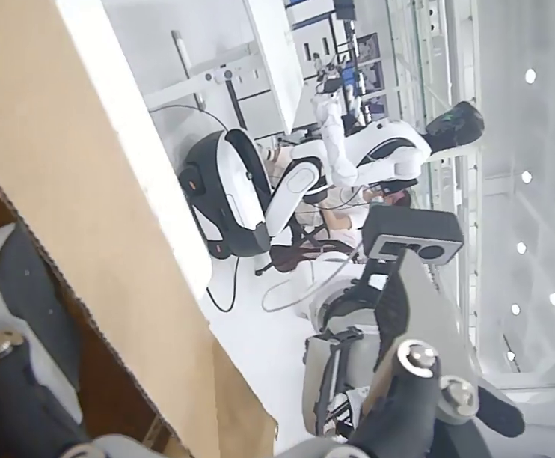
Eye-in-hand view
**Question:** Out of pixel (181, 34) and pixel (220, 429), which one is the farther away?
**Answer:** pixel (181, 34)

**Question:** Out of pixel (119, 1) and pixel (307, 233), which one is the farther away?
**Answer:** pixel (307, 233)

**Question:** Out of pixel (542, 200) and pixel (324, 134), which one is the farther away?
**Answer:** pixel (542, 200)

**Question:** Distance of pixel (476, 69) from the lens (meters)? Digits only.
**Answer:** 6.09

**Question:** Could you work out the distance between pixel (542, 200) and pixel (307, 233) (meters)? Digits only.
**Answer:** 5.84

**Question:** If I drew a straight line from pixel (181, 34) to pixel (324, 134), how long would it be (meters)? Digits only.
**Answer:** 1.33

